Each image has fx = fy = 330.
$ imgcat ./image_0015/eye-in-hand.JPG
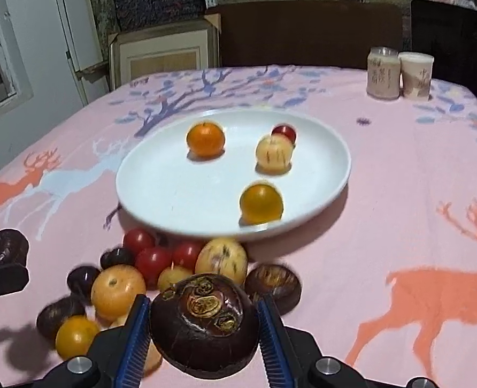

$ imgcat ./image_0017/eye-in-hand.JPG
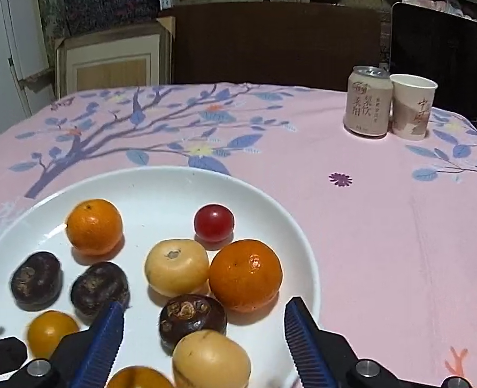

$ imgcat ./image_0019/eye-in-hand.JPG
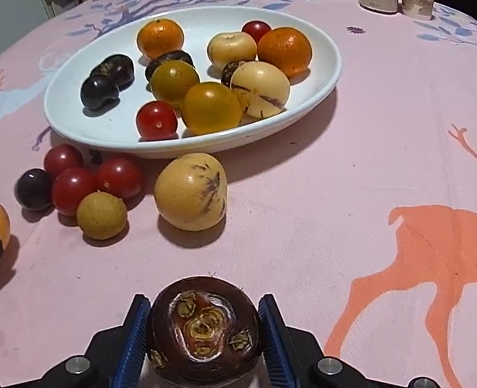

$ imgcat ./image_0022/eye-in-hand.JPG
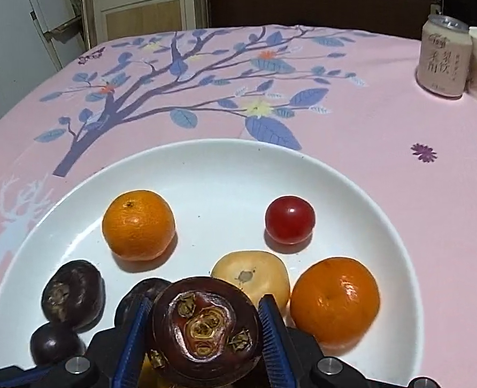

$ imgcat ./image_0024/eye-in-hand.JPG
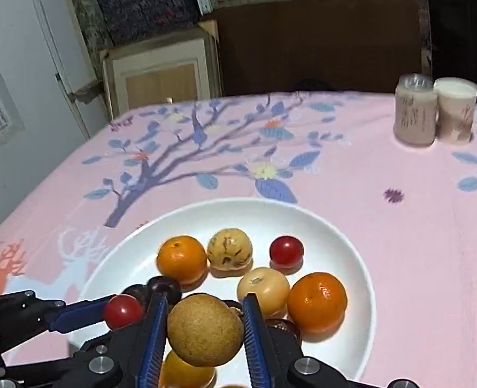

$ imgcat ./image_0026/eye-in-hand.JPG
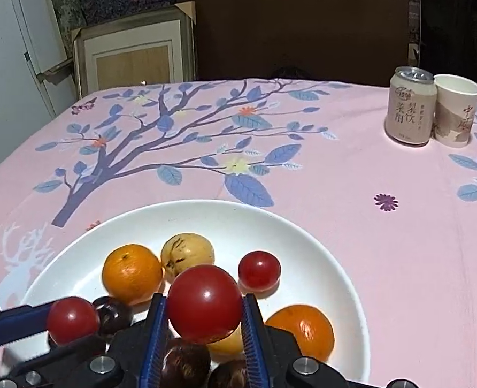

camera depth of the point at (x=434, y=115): 36.8 cm
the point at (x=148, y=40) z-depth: 125.6 cm
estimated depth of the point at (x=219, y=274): 11.7 cm
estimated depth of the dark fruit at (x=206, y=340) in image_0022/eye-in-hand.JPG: 10.1 cm
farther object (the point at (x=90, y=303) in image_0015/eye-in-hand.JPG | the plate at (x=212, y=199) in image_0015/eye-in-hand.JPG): the plate at (x=212, y=199) in image_0015/eye-in-hand.JPG
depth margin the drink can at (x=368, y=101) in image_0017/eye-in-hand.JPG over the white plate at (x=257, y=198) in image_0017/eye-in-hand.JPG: 14.3 cm
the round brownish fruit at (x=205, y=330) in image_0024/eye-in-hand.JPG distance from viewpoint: 10.4 cm
